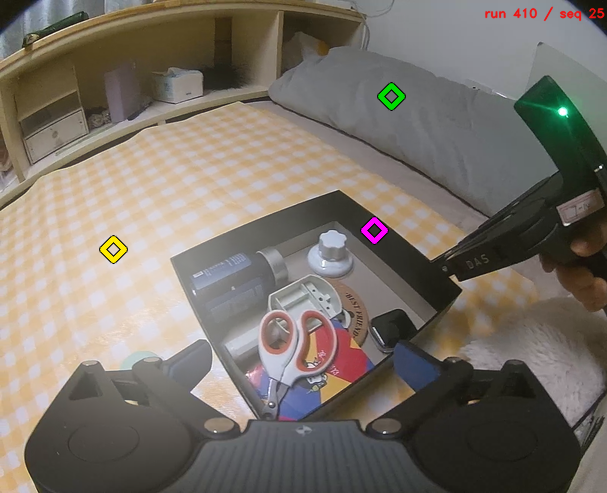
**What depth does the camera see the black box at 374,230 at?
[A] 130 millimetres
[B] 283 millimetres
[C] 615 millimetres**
B

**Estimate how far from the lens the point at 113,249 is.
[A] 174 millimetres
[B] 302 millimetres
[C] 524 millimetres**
B

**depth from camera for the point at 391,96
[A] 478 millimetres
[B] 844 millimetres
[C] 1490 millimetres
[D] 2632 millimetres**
A

